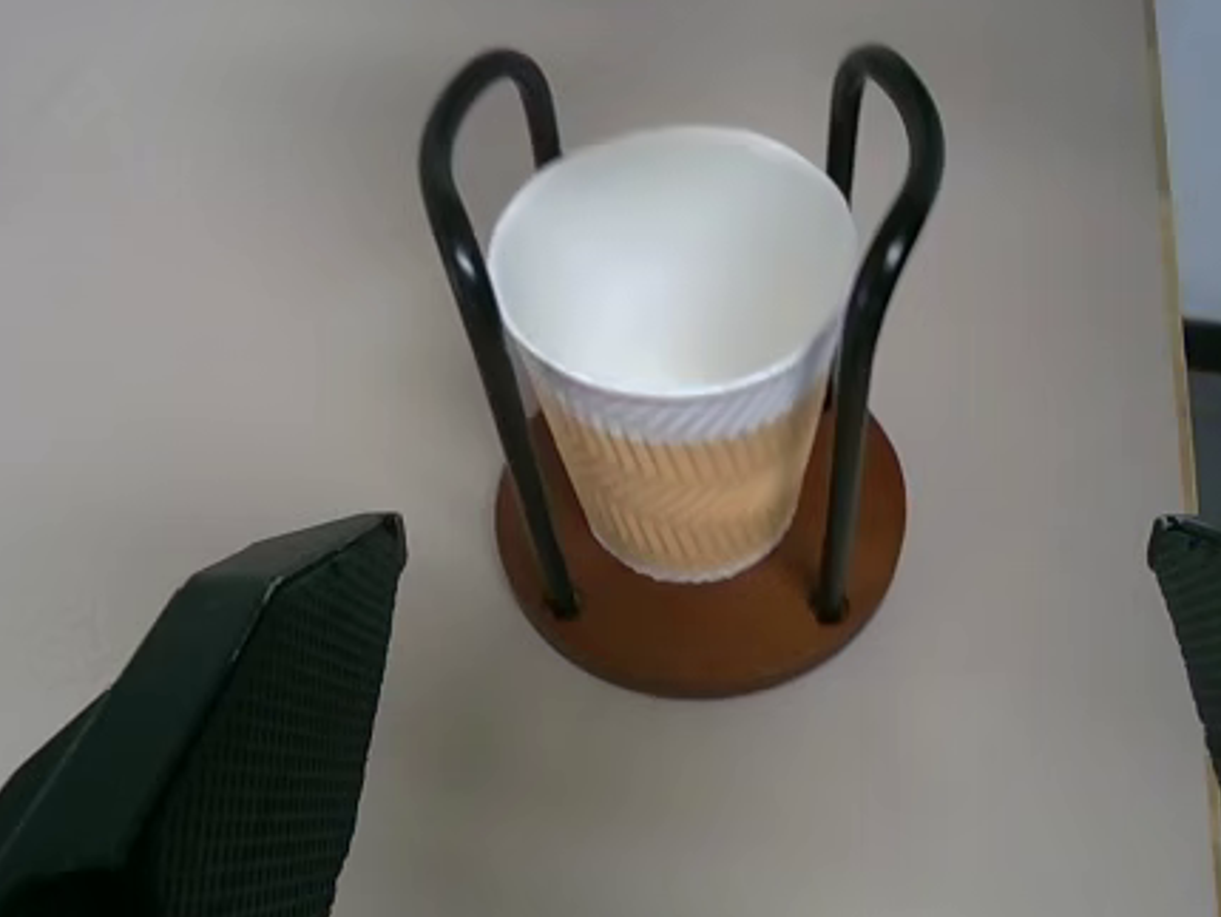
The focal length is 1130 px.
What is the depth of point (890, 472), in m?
0.29
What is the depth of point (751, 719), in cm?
26.0
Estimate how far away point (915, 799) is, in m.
0.25
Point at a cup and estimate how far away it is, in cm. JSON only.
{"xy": [671, 262], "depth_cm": 23.2}
